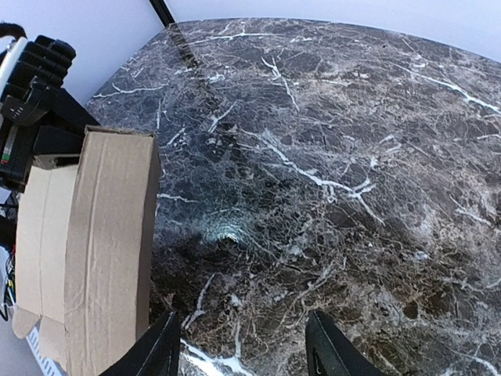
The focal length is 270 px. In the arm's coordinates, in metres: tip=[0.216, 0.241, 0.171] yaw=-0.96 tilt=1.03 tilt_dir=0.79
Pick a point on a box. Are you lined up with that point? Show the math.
Box: pixel (86, 221)
Where the gripper would land if lowered vertically: (294, 332)
Offset right in the picture ~ -0.102 m
Offset up in the picture ~ 0.055 m
Picture right, in the arm's axes = (cos(yaw), sin(yaw)) = (cos(-0.96), sin(-0.96)) = (0.574, -0.819)
Picture up, in the arm's axes = (-sin(yaw), cos(yaw)) = (0.819, 0.574)
Move = offset right * picture right + offset up * picture up = -0.102 * (0.574, -0.819) + 0.055 * (0.819, 0.574) = (-0.014, 0.115) m
Goal = tip + move = (0.216, 0.241) + (-0.014, 0.115) = (0.202, 0.356) m
Distance to move = sqrt((-0.014)**2 + 0.115**2) = 0.116 m
Lined up (within 0.02 m)? 0.116 >= 0.02, so no
